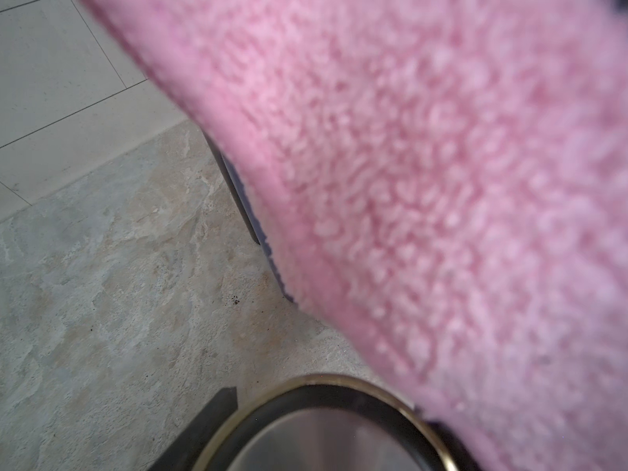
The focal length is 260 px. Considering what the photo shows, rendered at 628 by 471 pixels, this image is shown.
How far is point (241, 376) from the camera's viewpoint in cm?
26.8

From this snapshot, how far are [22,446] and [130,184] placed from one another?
33.3 cm

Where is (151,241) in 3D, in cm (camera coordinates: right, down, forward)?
(-22.7, 0.9, 38.1)

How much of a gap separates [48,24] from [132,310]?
15.48 inches

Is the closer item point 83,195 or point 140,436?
point 140,436

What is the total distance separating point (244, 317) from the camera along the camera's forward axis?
0.302 meters

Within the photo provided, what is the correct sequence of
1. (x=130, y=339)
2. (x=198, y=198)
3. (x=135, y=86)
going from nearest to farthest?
(x=130, y=339)
(x=198, y=198)
(x=135, y=86)

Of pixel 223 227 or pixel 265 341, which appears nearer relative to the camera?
pixel 265 341

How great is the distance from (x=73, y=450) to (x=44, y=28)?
1.643ft

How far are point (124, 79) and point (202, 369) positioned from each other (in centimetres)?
47.9

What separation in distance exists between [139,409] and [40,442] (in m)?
0.094

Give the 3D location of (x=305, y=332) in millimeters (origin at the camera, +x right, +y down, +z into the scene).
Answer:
(-9, 100, 285)

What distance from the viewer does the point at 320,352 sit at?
0.272m

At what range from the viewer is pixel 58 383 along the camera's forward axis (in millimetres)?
286

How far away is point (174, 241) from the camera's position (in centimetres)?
37.7

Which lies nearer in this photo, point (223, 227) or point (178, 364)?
point (178, 364)

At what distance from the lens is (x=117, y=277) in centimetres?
35.4

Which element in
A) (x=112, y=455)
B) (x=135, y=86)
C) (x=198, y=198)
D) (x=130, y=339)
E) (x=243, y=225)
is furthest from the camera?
(x=135, y=86)

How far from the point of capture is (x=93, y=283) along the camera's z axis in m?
0.353

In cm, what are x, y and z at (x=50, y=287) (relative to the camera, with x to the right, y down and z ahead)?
(-34.3, 6.3, 35.7)

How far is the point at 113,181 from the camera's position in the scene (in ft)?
1.512

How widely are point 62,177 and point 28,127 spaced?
82mm

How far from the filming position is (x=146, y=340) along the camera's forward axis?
302 millimetres
